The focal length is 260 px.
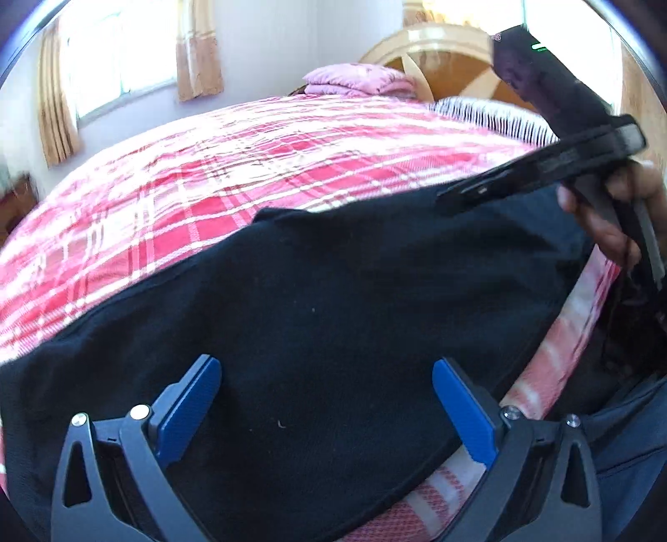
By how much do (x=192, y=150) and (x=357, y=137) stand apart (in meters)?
0.303

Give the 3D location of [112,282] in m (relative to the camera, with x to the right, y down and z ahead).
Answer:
(-0.162, -0.002, 0.143)

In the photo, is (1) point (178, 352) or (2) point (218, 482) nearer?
(2) point (218, 482)

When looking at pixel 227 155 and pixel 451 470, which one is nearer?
pixel 451 470

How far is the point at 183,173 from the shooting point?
28.6 centimetres

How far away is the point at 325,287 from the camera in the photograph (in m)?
0.134

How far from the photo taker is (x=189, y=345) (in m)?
0.107

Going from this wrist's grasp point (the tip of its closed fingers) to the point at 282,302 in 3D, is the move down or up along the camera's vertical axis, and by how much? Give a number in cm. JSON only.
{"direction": "up", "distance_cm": 2.6}

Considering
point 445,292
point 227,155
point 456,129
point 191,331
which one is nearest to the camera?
point 191,331

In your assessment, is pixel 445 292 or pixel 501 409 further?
pixel 445 292

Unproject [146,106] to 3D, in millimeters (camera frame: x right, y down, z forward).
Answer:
(-1438, -1425, 1282)

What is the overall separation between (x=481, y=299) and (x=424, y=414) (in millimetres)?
79

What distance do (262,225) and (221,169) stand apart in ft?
0.636

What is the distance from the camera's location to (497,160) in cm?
28.9

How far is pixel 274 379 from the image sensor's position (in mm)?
102

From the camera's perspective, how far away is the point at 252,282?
5.20 inches

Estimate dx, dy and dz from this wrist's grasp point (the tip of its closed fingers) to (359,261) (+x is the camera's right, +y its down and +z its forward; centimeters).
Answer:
(2.0, -4.8, 1.6)

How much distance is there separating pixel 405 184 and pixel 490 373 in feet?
0.645

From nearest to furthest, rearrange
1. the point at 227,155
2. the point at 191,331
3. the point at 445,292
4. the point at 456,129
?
1. the point at 191,331
2. the point at 445,292
3. the point at 227,155
4. the point at 456,129

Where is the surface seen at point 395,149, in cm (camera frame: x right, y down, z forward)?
(10.2, -19.6, 32.3)

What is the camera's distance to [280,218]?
15.4 cm

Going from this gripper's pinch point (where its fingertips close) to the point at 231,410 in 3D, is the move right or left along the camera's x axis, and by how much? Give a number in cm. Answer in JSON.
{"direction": "left", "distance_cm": 3.9}

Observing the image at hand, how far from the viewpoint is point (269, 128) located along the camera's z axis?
45.1 centimetres

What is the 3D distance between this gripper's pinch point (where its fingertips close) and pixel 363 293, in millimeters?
36

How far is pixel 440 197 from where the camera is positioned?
16.3 centimetres

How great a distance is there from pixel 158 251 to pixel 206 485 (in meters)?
0.165

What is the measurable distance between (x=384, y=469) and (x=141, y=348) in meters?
0.124
